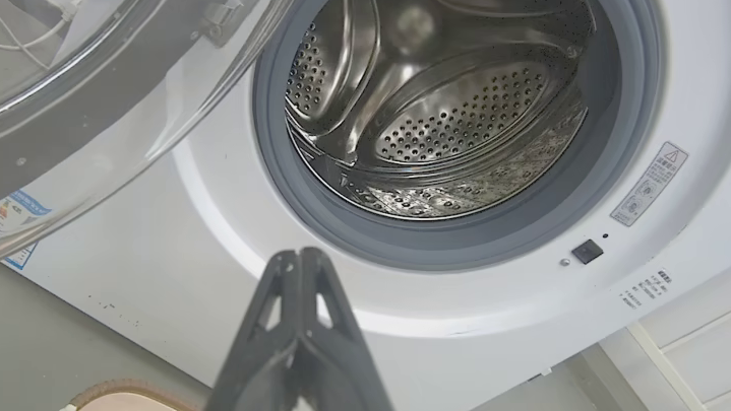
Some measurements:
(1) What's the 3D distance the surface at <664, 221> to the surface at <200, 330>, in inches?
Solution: The straight-line distance between the surface at <664, 221> and the surface at <200, 330> is 20.1 inches.
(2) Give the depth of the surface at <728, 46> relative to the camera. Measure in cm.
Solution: From the lens, the surface at <728, 46> is about 42.0 centimeters away.
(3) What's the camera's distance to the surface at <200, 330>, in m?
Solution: The depth of the surface at <200, 330> is 0.584 meters.
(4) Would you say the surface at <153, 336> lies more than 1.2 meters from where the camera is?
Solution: no
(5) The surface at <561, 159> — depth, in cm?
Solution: The estimated depth of the surface at <561, 159> from the camera is 51.2 centimeters.
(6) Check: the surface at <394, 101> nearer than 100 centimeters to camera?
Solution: yes
